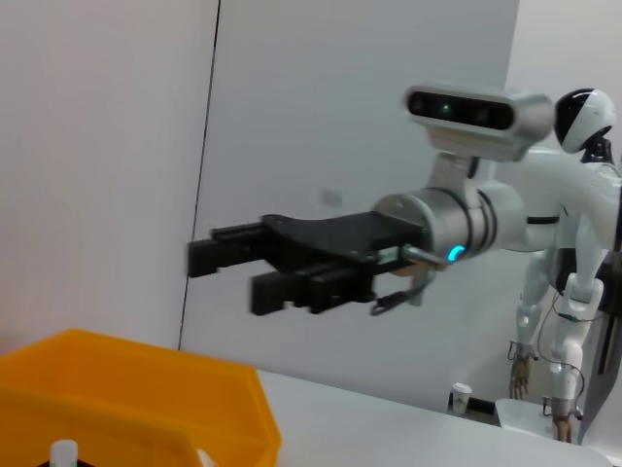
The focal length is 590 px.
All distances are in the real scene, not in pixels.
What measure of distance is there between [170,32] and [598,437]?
6.627ft

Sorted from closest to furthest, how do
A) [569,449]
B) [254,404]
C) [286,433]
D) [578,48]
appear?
1. [254,404]
2. [286,433]
3. [569,449]
4. [578,48]

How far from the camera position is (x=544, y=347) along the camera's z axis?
2399mm

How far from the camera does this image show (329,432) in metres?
0.69

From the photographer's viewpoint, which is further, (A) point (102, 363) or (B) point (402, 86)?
(B) point (402, 86)

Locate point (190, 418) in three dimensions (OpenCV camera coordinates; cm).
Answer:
(-10.0, 16.3, 53.0)

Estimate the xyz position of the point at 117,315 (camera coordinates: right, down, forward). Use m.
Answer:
(-0.224, 0.096, 0.715)

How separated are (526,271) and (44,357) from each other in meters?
2.22

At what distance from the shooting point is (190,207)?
84.7 cm

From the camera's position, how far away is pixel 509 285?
109.59 inches

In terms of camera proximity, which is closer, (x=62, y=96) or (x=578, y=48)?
(x=62, y=96)

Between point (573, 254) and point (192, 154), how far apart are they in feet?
5.39

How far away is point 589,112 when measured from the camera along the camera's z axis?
2.02 metres

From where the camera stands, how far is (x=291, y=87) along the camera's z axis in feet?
2.69

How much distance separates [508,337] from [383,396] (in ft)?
7.11

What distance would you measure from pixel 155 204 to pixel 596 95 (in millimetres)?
1786

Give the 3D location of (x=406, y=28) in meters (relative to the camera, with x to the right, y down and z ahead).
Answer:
(0.135, -0.271, 0.781)

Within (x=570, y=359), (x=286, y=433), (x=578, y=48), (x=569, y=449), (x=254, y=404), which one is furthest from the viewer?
(x=578, y=48)

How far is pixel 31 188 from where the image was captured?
0.54m

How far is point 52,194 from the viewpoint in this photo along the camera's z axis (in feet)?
1.86

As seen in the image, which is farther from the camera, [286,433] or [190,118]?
[190,118]

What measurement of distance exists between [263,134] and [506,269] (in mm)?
2208

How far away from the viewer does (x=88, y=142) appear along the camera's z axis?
60.5 centimetres
